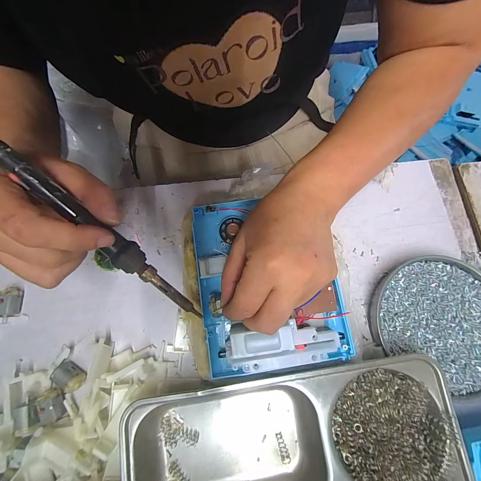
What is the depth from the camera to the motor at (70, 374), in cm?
24.4
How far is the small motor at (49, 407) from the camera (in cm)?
23.8
